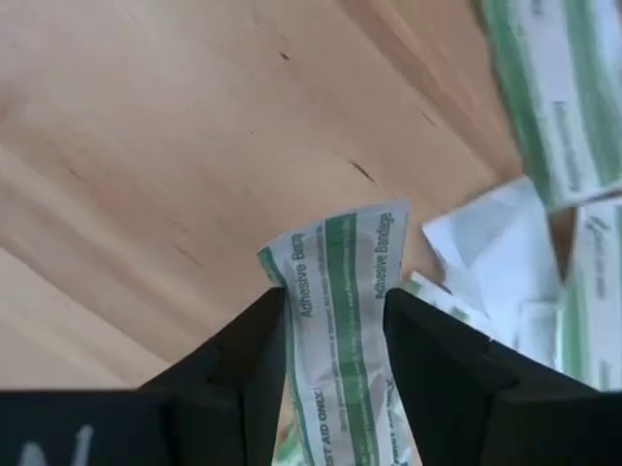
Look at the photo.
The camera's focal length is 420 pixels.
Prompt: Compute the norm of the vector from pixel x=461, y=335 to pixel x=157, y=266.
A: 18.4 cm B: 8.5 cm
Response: B

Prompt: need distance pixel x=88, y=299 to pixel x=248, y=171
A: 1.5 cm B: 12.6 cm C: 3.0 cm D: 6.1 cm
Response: D

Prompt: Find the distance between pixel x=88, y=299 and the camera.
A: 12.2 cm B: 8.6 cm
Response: A

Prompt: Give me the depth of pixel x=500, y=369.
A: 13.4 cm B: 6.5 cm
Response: B

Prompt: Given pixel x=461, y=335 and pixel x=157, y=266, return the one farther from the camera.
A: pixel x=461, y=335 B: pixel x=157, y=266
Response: B

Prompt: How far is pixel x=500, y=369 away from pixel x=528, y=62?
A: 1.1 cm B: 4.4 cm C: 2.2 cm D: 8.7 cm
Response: D

